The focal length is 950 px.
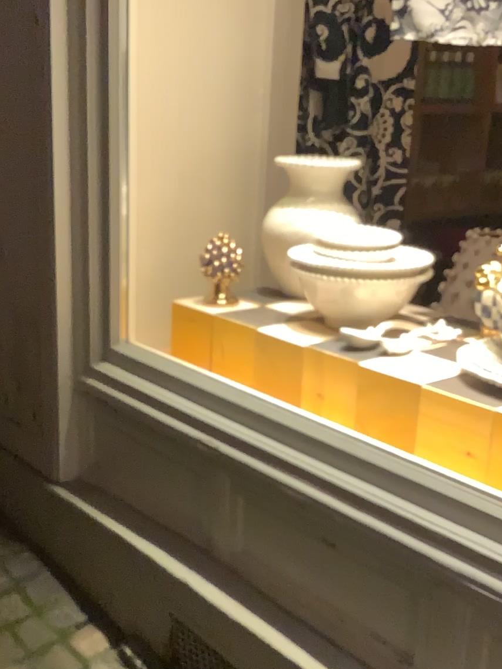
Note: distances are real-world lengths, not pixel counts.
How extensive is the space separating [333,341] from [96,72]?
0.74 m

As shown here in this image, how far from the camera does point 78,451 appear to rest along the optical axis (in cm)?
216

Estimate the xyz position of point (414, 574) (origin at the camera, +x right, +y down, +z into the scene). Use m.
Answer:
(0.24, 0.36, 1.42)

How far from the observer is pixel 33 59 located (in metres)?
2.01

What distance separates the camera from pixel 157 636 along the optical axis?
6.21 feet

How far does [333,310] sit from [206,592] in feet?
1.93

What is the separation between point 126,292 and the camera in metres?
2.16

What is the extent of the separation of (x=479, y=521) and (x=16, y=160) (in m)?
1.32

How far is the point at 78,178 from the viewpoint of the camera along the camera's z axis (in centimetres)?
198

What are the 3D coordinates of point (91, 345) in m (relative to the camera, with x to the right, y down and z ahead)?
(-0.35, 0.02, 2.09)

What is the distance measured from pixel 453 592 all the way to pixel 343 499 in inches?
9.1

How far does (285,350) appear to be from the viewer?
1804 mm

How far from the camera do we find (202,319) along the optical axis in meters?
2.01

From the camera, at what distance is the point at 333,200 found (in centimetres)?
211

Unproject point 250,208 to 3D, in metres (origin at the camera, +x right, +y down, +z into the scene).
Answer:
(0.00, -0.31, 2.38)

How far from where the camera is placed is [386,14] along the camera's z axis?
2.35 meters
